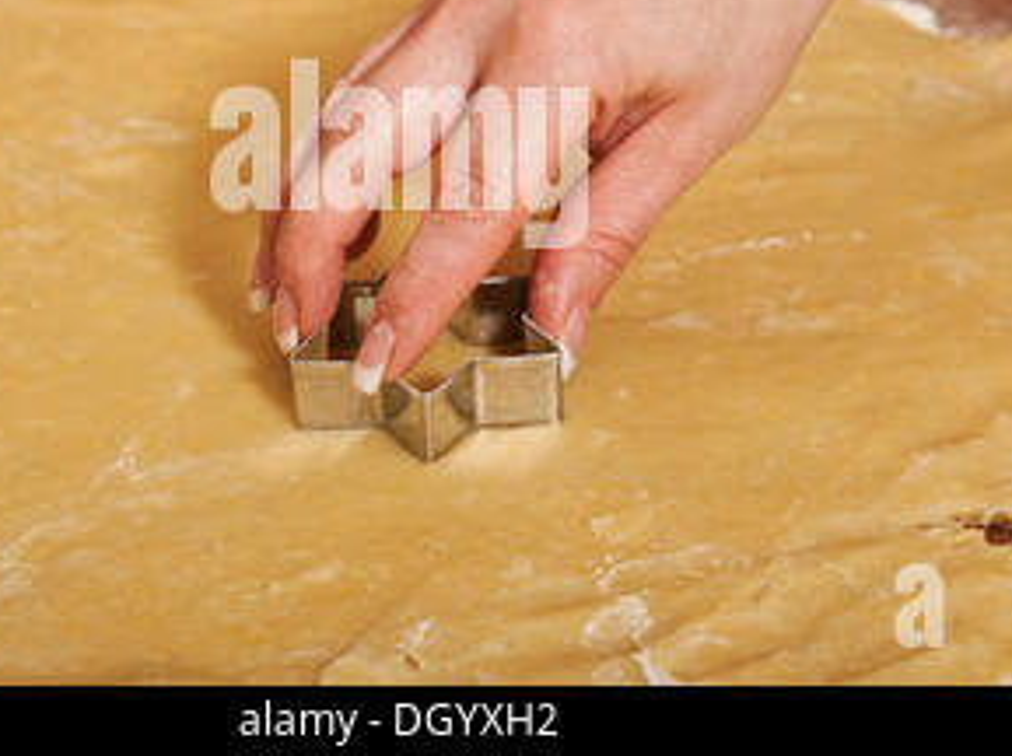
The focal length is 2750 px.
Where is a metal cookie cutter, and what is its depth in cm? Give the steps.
Pixel: (449, 400)
Edges: (295, 383), (565, 362)
Span in the image = √((565 - 295)² + (383 - 362)²) = 271 px
True span ≈ 5.7 cm
Depth = focal length × true span / span in the image = 2750 × 5.7 / 271 = 57.8 cm
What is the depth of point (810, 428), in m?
0.582
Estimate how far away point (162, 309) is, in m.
0.631
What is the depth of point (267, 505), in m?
0.570
